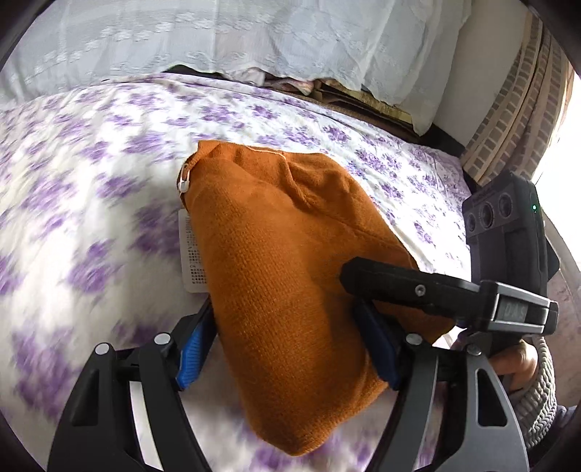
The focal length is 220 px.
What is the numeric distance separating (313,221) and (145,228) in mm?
135

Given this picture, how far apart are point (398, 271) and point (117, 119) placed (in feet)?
1.31

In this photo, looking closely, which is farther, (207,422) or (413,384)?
(207,422)

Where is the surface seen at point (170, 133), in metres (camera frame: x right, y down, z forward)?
(-0.172, -0.154, 0.271)

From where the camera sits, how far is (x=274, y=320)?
0.08m

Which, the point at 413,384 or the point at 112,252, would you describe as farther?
the point at 112,252

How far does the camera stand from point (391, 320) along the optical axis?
0.09 m

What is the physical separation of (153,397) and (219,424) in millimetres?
81

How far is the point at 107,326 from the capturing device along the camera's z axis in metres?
0.10

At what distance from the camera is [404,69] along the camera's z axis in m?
0.54

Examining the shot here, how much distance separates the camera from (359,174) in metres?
0.38

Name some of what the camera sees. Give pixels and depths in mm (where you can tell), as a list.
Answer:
- orange knit garment [287,261]: 104 mm
- curtain [516,120]
- white tag [191,254]: 155 mm

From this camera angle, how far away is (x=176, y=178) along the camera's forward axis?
21.1 cm

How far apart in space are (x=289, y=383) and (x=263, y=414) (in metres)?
0.02

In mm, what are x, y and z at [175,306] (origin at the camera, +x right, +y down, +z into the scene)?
(-75, 46, 133)

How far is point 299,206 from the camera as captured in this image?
0.15 m

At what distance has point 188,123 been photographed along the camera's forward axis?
310 mm

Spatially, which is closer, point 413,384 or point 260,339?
point 413,384
